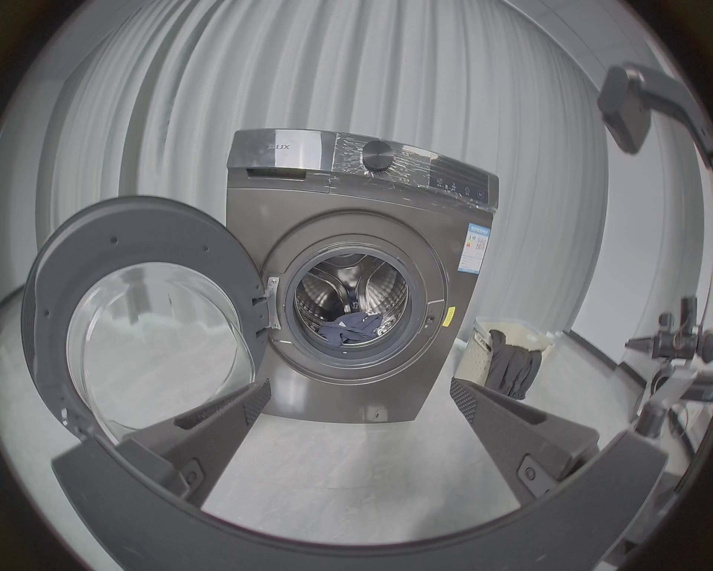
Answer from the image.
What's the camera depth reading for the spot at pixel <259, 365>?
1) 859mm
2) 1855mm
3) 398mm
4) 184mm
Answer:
3) 398mm
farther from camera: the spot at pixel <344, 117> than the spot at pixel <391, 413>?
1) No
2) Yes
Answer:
2) Yes
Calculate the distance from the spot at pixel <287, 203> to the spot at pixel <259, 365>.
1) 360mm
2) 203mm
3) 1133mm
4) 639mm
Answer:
1) 360mm
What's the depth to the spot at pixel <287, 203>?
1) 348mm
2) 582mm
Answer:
1) 348mm
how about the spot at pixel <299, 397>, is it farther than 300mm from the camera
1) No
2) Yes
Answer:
2) Yes
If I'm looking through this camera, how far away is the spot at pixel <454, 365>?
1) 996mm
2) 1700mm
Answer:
1) 996mm
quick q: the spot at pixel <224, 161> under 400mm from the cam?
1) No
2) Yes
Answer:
1) No
